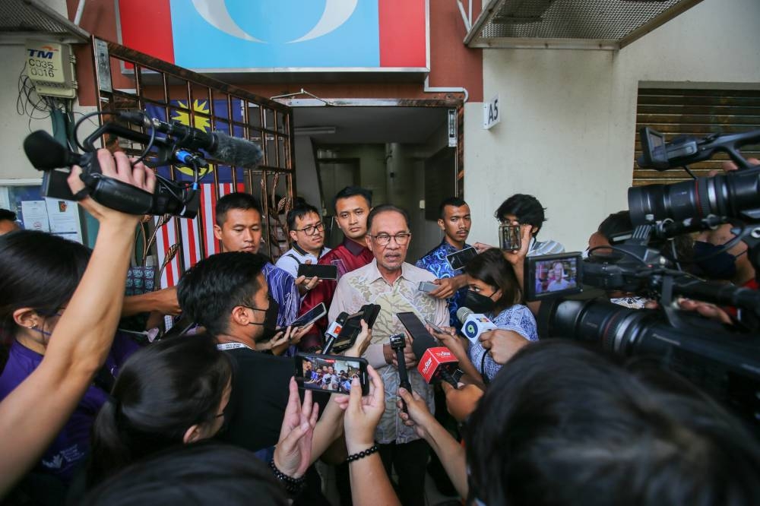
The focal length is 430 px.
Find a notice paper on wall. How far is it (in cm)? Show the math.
Pixel: (64, 219)
Edge pixels: (46, 197), (80, 241)
Apparent span = sqrt((80 - 46)^2 + (241 - 197)^2) = 56 px
True span: about 35.4 cm
Depth = focal length * true span / apparent span = 430 * 35.4 / 56 = 271.8 cm
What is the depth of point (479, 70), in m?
2.912
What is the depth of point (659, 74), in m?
3.053
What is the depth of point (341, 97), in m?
2.882
